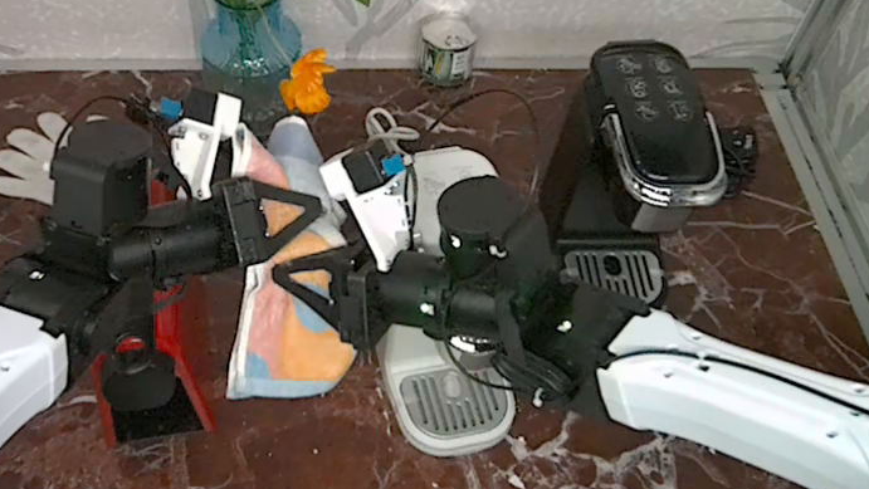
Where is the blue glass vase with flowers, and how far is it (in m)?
(249, 39), 1.068 m
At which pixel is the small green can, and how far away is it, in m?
(448, 48), 1.180 m
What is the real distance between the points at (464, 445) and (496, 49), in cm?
56.9
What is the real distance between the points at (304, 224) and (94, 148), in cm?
20.2
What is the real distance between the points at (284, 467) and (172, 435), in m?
0.114
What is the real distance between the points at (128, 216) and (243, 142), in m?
0.132
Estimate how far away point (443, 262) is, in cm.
68.5
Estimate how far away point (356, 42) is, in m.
1.250
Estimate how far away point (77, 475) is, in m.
0.888
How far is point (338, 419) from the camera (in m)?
0.927
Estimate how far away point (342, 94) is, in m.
1.215
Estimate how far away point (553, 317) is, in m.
0.632
